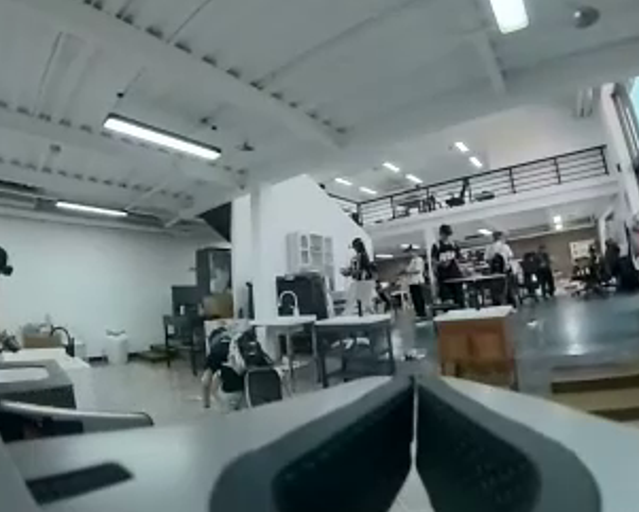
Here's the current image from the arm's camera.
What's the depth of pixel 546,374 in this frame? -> Roughly 217.3 centimeters.
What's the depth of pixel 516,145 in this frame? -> Roughly 401.2 centimeters.
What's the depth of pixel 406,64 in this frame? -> Roughly 235.0 centimeters.
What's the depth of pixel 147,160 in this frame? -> Roughly 415.5 centimeters.
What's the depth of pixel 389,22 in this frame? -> Roughly 188.9 centimeters.
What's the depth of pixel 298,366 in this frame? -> Roughly 388.6 centimeters.
